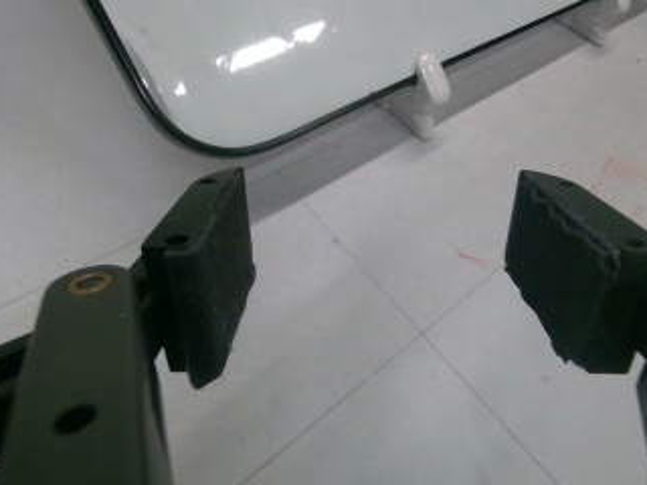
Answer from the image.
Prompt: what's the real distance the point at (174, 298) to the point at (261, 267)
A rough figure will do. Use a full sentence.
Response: The actual distance between the point at (174, 298) and the point at (261, 267) is close to 9 cm.

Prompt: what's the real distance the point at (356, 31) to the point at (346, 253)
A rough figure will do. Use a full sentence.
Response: The actual distance between the point at (356, 31) and the point at (346, 253) is close to 9 cm.

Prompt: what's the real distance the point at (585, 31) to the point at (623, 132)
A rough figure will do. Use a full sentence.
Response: The actual distance between the point at (585, 31) and the point at (623, 132) is close to 9 cm.

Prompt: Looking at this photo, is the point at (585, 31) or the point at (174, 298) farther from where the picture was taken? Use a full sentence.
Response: Given the point at (585, 31) and the point at (174, 298), the farther one from the lens is the point at (585, 31).

